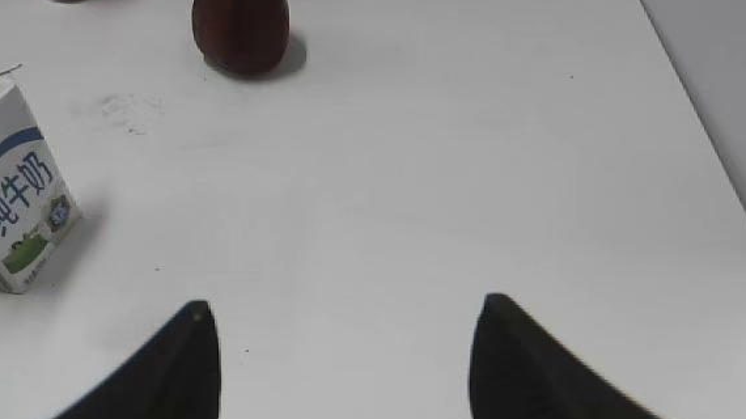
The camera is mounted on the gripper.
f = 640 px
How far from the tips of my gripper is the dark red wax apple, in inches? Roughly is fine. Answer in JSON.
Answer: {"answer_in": 13}
